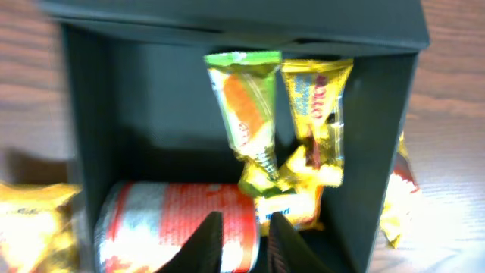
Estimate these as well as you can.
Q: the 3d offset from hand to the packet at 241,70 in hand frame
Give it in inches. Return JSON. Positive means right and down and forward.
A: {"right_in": -0.1, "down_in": -1.4, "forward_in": 4.6}
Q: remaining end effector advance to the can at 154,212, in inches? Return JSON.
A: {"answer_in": 2.1}
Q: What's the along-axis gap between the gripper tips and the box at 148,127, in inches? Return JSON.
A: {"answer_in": 4.6}
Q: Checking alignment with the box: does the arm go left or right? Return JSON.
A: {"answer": "left"}
